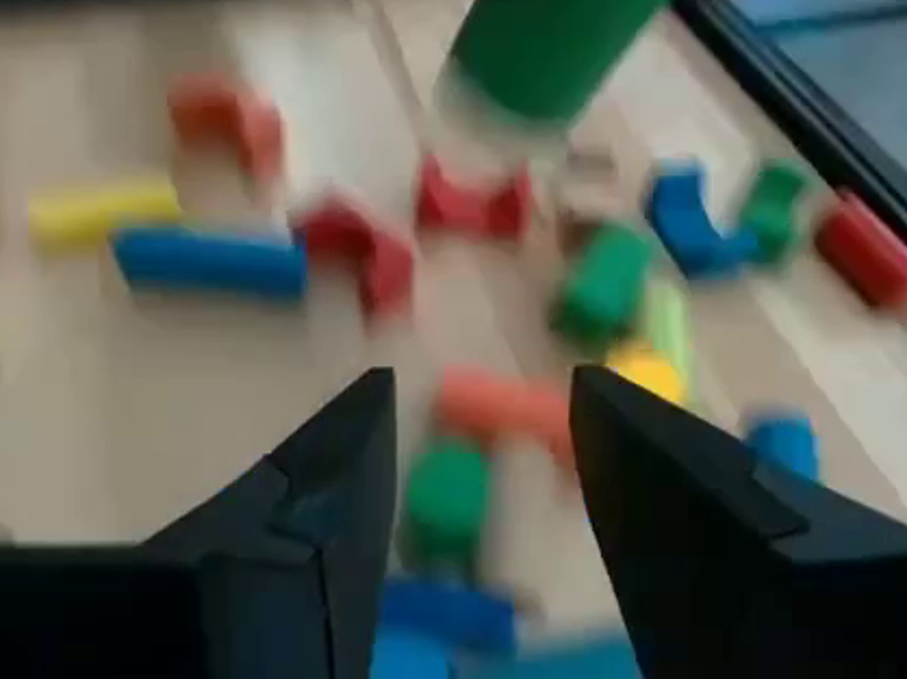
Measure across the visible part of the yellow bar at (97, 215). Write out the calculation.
Real size ≈ 7.4 cm
Opposite edges: (29, 224), (179, 206)
Size in pixels = √((179 - 29)² + (224 - 206)²) = 151 px
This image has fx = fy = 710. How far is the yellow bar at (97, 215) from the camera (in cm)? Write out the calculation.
Depth = focal length × real size / size in pixels = 710 × 7.4 / 151 = 34.8 cm
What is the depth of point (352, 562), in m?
0.073
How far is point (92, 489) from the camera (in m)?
0.291
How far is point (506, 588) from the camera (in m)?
0.257
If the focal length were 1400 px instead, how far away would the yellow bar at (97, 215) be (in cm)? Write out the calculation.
Depth = focal length × real size / size in pixels = 1400 × 7.4 / 151 = 68.6 cm
